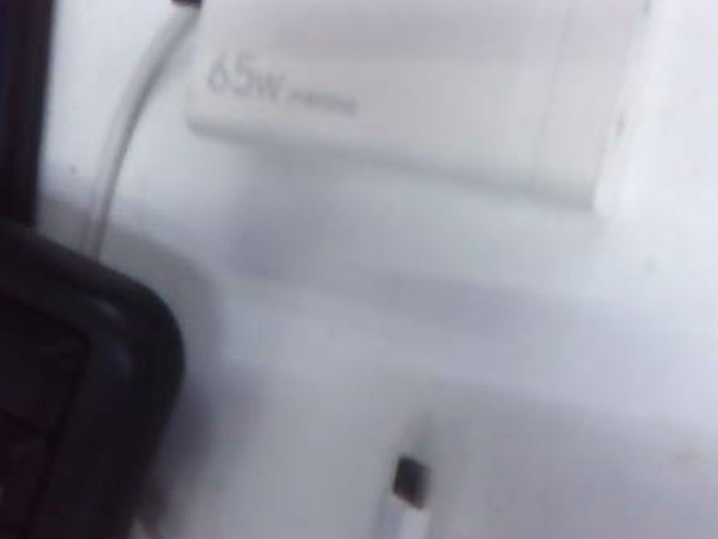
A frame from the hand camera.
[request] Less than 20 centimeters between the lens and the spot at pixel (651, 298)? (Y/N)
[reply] Y
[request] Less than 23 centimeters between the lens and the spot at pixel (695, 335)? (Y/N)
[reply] Y
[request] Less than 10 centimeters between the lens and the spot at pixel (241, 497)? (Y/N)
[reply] N
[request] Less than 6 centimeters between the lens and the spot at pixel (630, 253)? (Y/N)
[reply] N
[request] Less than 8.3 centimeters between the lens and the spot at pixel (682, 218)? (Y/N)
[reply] N
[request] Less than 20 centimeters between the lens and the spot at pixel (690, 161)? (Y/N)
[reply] Y
